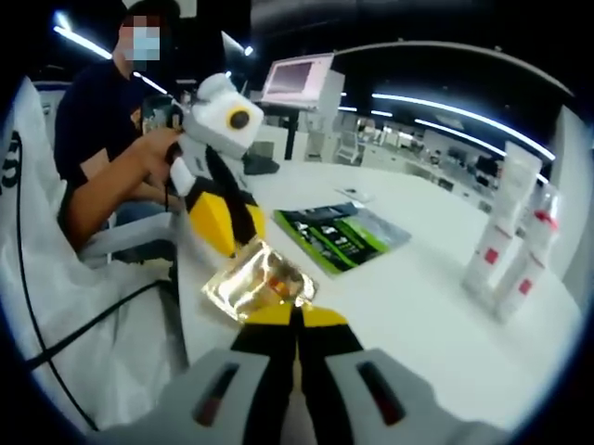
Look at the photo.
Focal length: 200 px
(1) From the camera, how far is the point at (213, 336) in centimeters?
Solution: 9.3 centimetres
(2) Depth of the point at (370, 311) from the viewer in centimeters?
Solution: 12.9 centimetres
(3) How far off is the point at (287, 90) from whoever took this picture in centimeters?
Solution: 66.8 centimetres
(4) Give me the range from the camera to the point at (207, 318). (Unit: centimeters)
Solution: 10.4 centimetres
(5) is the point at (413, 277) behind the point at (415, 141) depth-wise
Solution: no
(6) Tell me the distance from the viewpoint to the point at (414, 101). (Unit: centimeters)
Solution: 356.7 centimetres
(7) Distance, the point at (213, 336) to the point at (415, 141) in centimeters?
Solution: 589.5 centimetres
